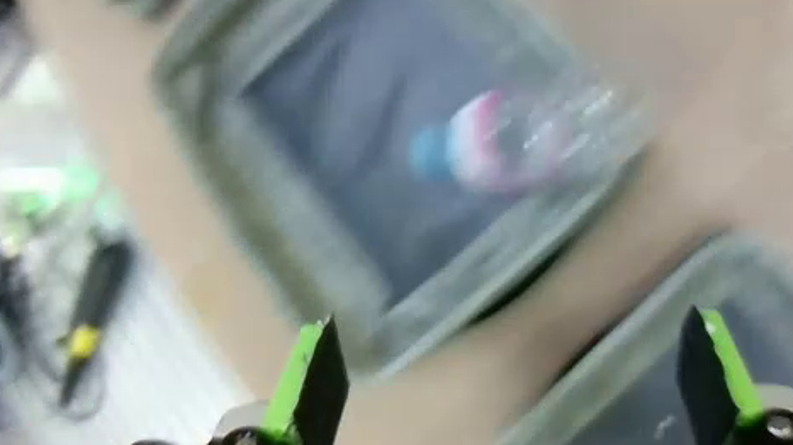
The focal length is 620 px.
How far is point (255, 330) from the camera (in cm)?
45.5
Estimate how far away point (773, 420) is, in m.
0.09
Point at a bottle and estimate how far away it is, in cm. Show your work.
Location: (510, 141)
Opposite edges: (521, 89), (531, 189)
Size in the image = √((531 - 521)² + (189 - 89)²) = 100 px
Actual size ≈ 5.3 cm
Depth = focal length × actual size / size in the image = 620 × 5.3 / 100 = 32.9 cm
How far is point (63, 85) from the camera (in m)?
0.54
